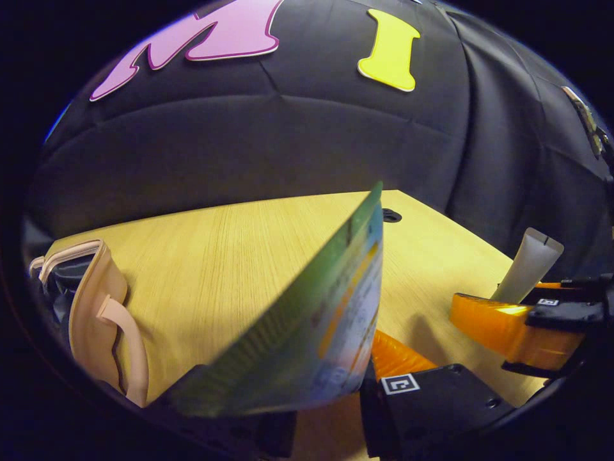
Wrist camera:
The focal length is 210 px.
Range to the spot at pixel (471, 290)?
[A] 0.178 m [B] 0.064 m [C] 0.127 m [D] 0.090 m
[A]
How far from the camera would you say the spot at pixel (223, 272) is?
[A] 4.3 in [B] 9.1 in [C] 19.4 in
[B]
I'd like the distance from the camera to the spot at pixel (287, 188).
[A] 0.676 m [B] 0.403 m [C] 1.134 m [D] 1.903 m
[B]
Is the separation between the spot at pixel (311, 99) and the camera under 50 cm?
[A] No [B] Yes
[B]
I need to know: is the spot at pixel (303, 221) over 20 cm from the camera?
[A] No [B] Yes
[B]
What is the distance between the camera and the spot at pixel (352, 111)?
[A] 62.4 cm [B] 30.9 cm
[B]
